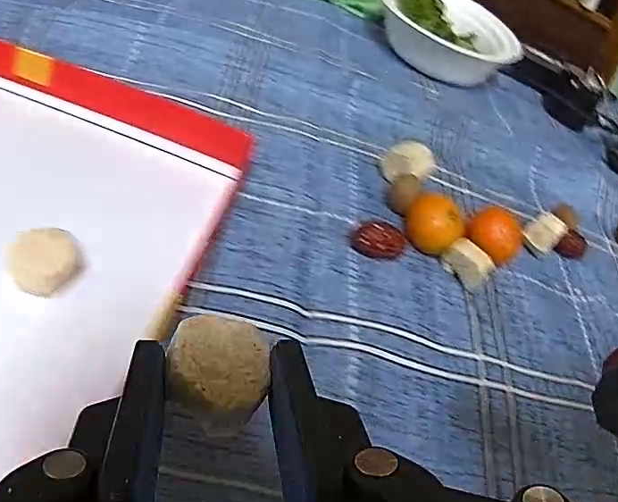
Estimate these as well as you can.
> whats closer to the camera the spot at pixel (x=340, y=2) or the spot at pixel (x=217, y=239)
The spot at pixel (x=217, y=239).
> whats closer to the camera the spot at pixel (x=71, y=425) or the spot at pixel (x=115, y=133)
The spot at pixel (x=71, y=425).
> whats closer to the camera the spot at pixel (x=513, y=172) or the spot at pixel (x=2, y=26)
The spot at pixel (x=2, y=26).
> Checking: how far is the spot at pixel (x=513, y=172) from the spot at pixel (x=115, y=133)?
0.296 m.
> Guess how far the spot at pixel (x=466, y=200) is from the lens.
0.358 m.
